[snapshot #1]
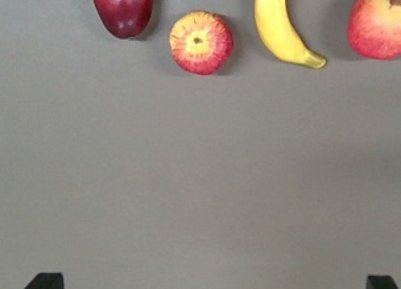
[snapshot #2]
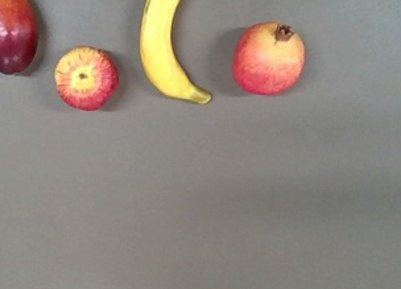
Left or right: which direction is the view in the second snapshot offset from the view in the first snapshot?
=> Right
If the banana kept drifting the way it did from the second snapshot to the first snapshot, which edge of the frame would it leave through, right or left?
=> Right
